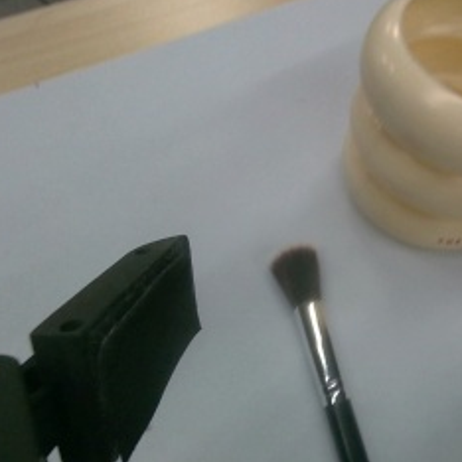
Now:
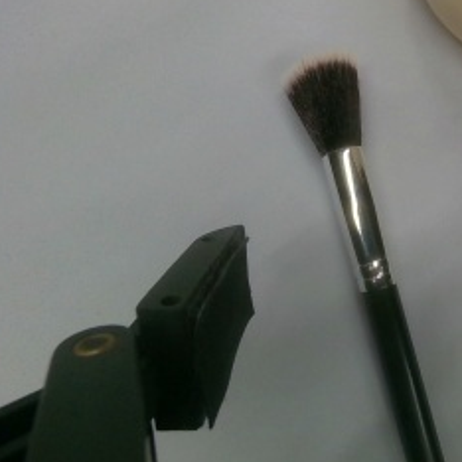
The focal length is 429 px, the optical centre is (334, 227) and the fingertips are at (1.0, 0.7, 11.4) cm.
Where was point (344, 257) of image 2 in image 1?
[309, 379]
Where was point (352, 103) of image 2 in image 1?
[314, 272]
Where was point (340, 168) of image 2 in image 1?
[307, 315]
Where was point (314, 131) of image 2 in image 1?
[288, 291]
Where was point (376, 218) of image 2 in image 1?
[333, 352]
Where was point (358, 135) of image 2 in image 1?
[319, 293]
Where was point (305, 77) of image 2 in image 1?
[281, 258]
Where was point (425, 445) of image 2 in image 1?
out of view
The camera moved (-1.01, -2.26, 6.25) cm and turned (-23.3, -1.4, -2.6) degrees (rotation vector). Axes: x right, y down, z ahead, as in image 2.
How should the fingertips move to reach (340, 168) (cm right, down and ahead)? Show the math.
In image 1: (307, 315)
Lens distortion: small
Without the rotation = (307, 315) rotated by (23.3, 1.4, 2.6) degrees = (318, 137)
Disparity in y = 137 - 168 = -31 px
Pixels from centre = 137 - 227 = -90 px
Depth = (focal length * move down - pixels from centre * move ahead) / disparity = (429 * (-2.26) - (-90) * 6.25) / (-31) = (-969.54 - (-562.5)) / (-31) = -407.04 / (-31) = 13.1 cm
Right of the camera = (x - centre x) * depth / focal length = (340 - 334) * 13.1 / 429 = 0.2 cm
Down from the camera = (y - centre y) * depth / focal length = (168 - 227) * 13.1 / 429 = -1.8 cm
From the fingertips = (right, down, depth) - fingertips = (0.2, -1.8, 13.1) - (1.0, 0.7, 11.4) = (-0.8, -2.5, 1.7) cm
Would the fingertips close on that exact spot? no
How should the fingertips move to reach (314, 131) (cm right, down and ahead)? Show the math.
In image 1: (288, 291)
Lens distortion: small
Without the rotation = (288, 291) rotated by (23.3, 1.4, 2.6) degrees = (299, 112)
Disparity in y = 112 - 131 = -19 px
Pixels from centre = 112 - 227 = -115 px
Depth = (focal length * move down - pixels from centre * move ahead) / disparity = (429 * (-2.26) - (-115) * 6.25) / (-19) = (-969.54 - (-718.75)) / (-19) = -250.79 / (-19) = 13.2 cm
Right of the camera = (x - centre x) * depth / focal length = (314 - 334) * 13.2 / 429 = -0.6 cm
Down from the camera = (y - centre y) * depth / focal length = (131 - 227) * 13.2 / 429 = -3.0 cm
From the fingertips = (right, down, depth) - fingertips = (-0.6, -3.0, 13.2) - (1.0, 0.7, 11.4) = (-1.6, -3.7, 1.8) cm
Would the fingertips close on that exact spot? no
